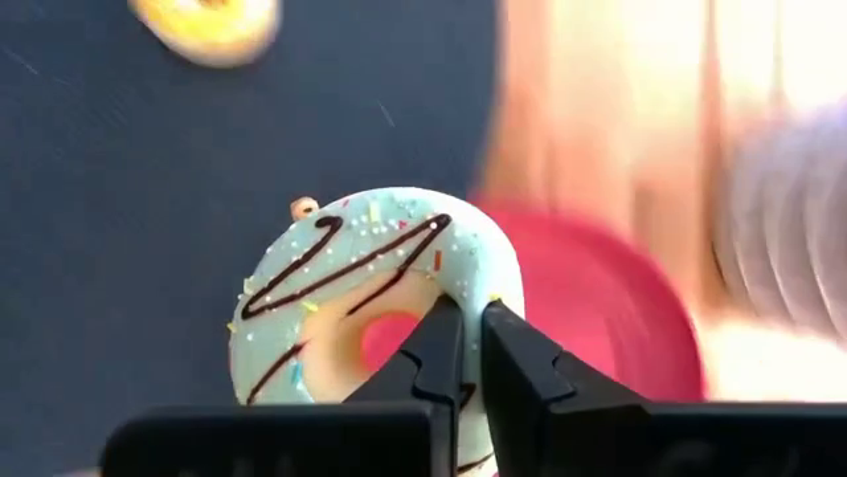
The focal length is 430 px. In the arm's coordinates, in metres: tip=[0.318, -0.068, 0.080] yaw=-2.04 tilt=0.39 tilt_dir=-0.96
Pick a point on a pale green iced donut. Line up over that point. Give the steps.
Pale green iced donut: at (357, 298)
Spot straight below the gripper: (414, 278)
Error right in the picture ≈ -0.027 m
Error up in the picture ≈ 0.003 m
Picture right, in the arm's axes = (cos(yaw), sin(yaw)) = (cos(-2.04), sin(-2.04)) = (-0.452, -0.892)
Picture up, in the arm's axes = (-sin(yaw), cos(yaw)) = (0.892, -0.452)
Move = error right · picture right + error up · picture up = -0.027 · (-0.452, -0.892) + 0.003 · (0.892, -0.452) = (0.015, 0.023) m
Target = tip + move = (0.318, -0.068) + (0.015, 0.023) = (0.333, -0.045) m
Length of the move = √(0.015² + 0.023²) = 0.027 m
Lined up to begin with (within 0.02 m)? 0.027 ≥ 0.02, so no
